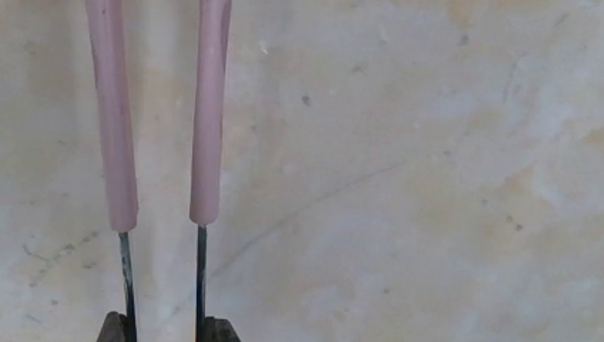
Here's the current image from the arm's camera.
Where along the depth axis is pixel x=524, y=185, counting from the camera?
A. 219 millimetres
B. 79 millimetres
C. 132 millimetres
A. 219 millimetres

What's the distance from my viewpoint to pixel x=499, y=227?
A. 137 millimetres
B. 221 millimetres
B. 221 millimetres

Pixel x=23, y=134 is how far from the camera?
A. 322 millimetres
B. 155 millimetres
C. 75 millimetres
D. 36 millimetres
B. 155 millimetres

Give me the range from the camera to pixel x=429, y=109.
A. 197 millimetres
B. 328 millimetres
A. 197 millimetres

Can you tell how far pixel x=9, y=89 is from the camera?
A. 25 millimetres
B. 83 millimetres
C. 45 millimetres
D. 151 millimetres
D. 151 millimetres

